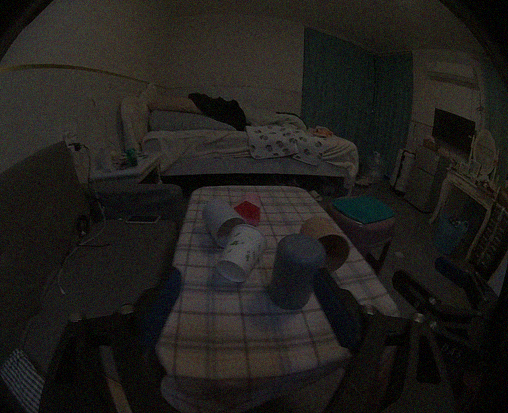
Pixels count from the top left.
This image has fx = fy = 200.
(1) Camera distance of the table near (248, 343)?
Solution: 222 millimetres
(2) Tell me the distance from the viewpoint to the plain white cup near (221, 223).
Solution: 363 millimetres
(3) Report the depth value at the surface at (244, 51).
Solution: 2144 millimetres
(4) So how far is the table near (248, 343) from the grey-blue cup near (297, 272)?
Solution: 117 millimetres
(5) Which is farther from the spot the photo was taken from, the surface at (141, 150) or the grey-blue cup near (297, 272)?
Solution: The surface at (141, 150)
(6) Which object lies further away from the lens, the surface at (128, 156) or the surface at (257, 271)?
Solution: The surface at (128, 156)
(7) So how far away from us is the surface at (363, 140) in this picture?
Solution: 3097 millimetres
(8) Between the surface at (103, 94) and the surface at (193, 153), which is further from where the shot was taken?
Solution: The surface at (193, 153)
